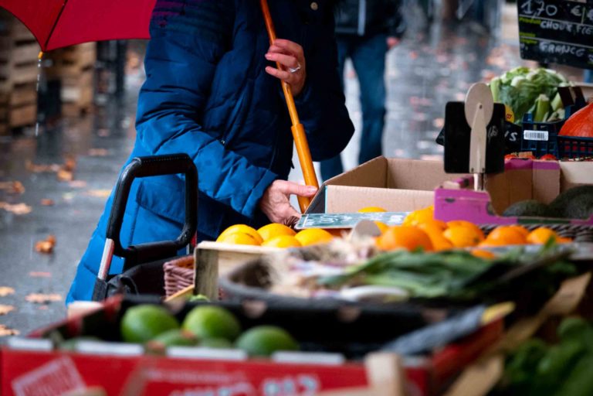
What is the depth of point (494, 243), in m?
4.387
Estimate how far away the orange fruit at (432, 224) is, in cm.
465.6
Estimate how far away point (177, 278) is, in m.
4.949
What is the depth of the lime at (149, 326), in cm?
331.1
